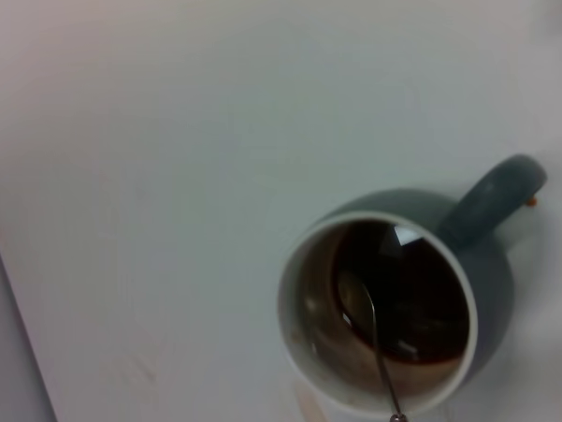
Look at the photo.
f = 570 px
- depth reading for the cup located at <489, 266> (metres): 0.23
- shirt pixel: No shirt in this image.
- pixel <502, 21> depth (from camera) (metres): 0.26
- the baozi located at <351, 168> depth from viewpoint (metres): No baozi visible.
